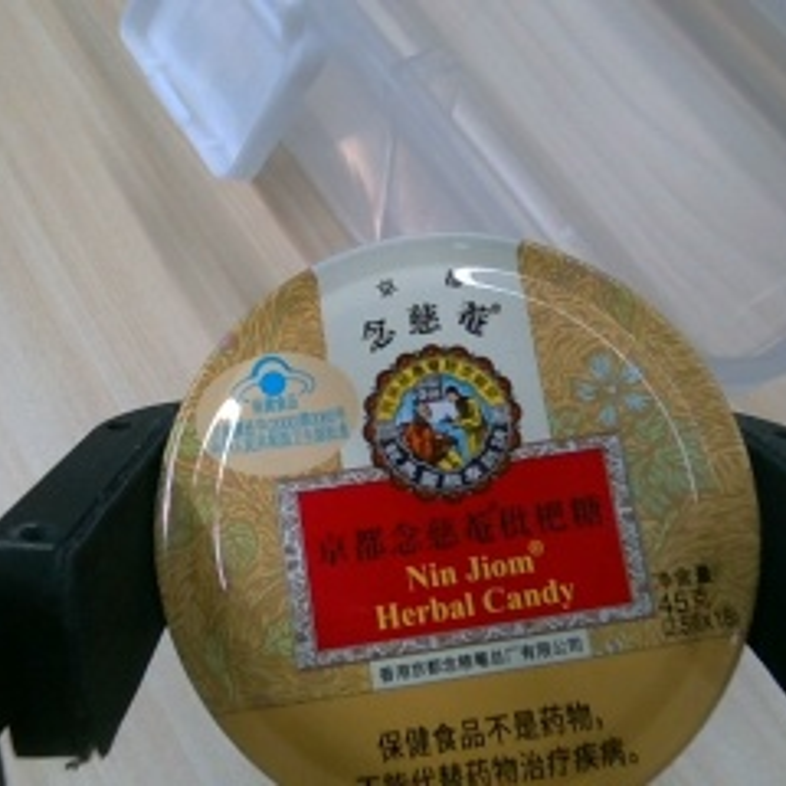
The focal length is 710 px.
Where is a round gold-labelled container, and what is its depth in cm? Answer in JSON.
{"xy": [460, 532], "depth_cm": 7.7}
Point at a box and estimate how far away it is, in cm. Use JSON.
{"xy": [767, 152], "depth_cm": 28.0}
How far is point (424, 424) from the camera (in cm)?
7.8
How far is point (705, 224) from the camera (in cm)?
26.7
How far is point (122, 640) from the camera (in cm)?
7.6
